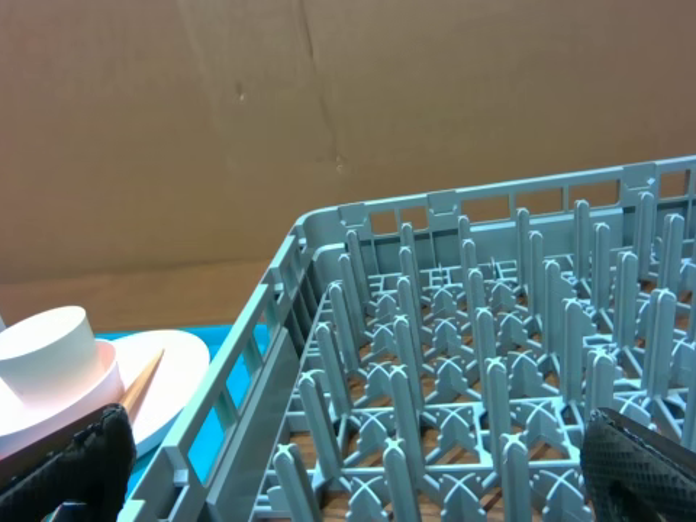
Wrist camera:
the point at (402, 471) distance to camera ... 0.226 m
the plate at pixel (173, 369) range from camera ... 0.433 m
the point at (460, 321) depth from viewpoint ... 0.435 m
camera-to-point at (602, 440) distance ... 0.087 m
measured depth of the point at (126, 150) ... 0.657 m
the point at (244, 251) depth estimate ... 0.696 m
